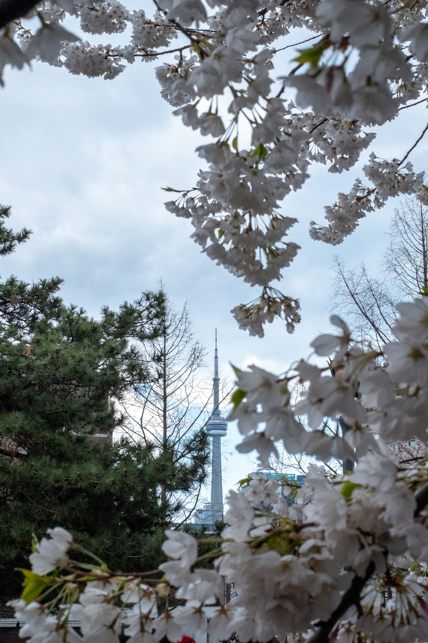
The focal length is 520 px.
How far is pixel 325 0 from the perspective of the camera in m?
0.46

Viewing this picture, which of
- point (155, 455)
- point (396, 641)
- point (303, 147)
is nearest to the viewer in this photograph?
point (396, 641)

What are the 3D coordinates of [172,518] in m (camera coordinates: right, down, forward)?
(-0.61, 2.91, 7.69)

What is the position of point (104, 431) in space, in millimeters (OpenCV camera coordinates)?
(-1586, 1586, 7539)

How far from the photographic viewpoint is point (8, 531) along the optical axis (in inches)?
187

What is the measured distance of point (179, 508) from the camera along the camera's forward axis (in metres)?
7.33

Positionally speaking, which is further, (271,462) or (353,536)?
(271,462)

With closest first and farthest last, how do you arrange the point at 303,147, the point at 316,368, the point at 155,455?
the point at 316,368 → the point at 303,147 → the point at 155,455

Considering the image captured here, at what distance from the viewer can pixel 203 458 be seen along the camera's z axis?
25.4 feet

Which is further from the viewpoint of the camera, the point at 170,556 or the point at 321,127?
the point at 321,127

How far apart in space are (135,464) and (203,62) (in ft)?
18.2

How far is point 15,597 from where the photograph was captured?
5.40m

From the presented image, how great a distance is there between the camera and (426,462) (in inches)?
36.8

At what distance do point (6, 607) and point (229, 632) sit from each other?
8545 millimetres

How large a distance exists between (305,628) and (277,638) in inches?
6.6

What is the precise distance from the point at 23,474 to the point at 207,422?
17.4ft

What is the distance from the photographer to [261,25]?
2.54 meters

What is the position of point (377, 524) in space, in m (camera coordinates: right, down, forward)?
(0.18, 0.22, 0.56)

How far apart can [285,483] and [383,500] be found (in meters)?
0.86

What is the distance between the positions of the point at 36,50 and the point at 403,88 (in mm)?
2219

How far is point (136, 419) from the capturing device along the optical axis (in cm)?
1016

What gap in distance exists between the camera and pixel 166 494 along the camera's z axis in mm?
7336

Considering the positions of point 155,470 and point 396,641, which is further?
point 155,470
